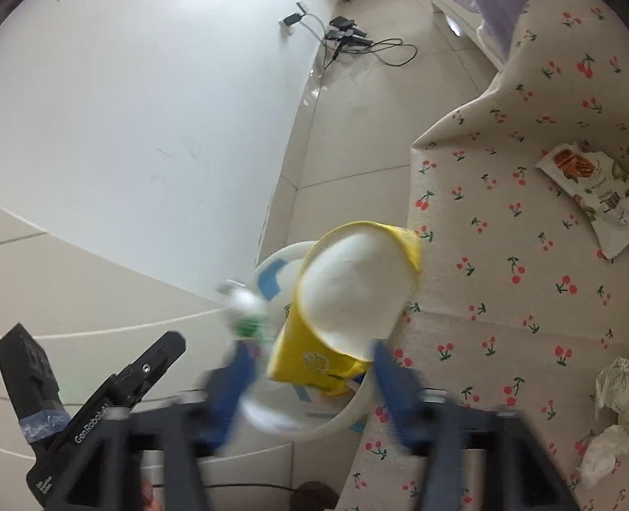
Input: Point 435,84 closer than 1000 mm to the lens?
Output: yes
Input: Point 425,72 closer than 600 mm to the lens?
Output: no
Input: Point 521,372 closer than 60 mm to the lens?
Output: no
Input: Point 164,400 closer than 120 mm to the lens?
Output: no
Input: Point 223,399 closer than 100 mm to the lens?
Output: yes
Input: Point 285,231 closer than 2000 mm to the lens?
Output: yes
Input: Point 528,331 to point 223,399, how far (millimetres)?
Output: roughly 174 mm
